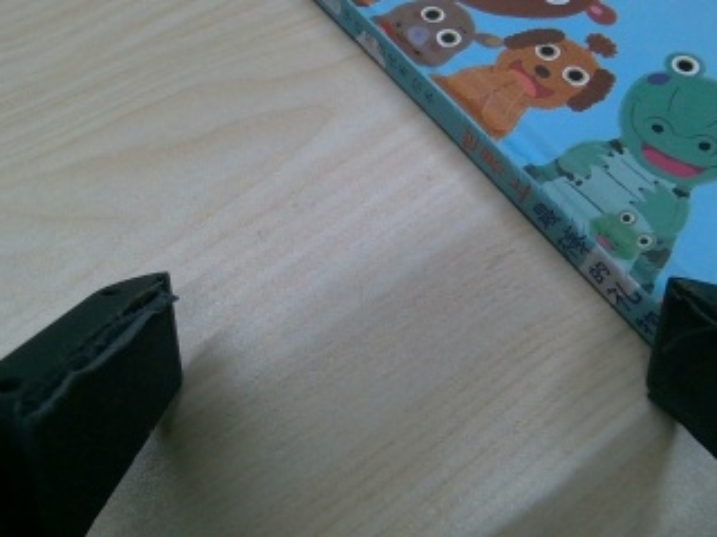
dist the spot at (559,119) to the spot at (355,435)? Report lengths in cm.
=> Roughly 9.0 centimeters.
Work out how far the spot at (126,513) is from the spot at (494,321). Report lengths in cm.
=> Estimated: 8.2 centimeters.
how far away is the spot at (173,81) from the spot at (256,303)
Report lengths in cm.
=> I'd say 7.3 centimeters.
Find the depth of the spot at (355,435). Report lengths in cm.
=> Estimated at 9.6 centimeters.
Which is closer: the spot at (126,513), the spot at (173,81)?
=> That's the spot at (126,513).
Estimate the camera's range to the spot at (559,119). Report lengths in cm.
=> Depth: 12.0 centimeters.
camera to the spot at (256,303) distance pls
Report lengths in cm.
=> The spot at (256,303) sits about 10.9 centimeters away.
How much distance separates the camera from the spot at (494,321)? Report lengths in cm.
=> Looks like 10.4 centimeters.
